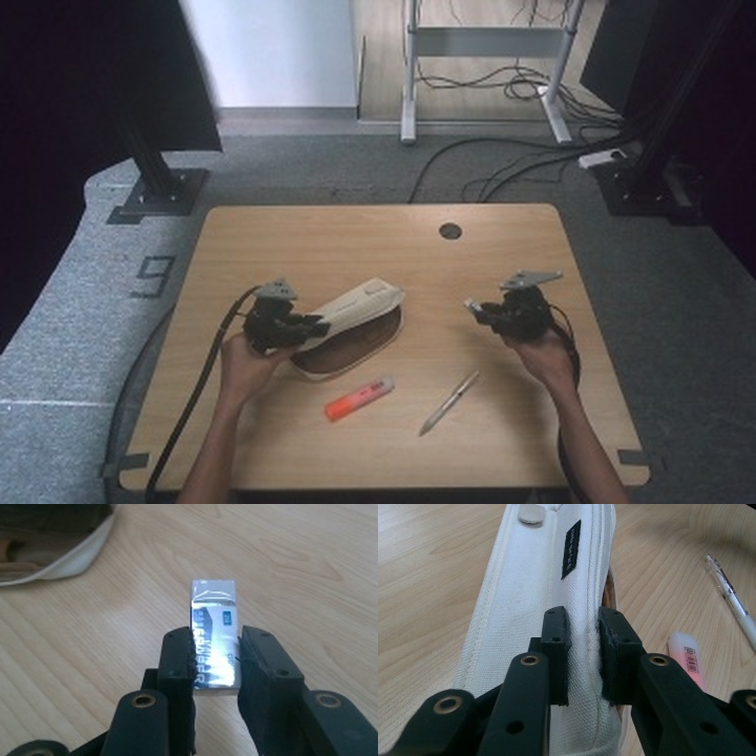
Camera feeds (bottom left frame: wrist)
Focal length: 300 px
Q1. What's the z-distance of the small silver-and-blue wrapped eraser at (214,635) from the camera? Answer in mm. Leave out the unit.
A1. 92

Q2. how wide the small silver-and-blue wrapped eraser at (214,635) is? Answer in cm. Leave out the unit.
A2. 1.4

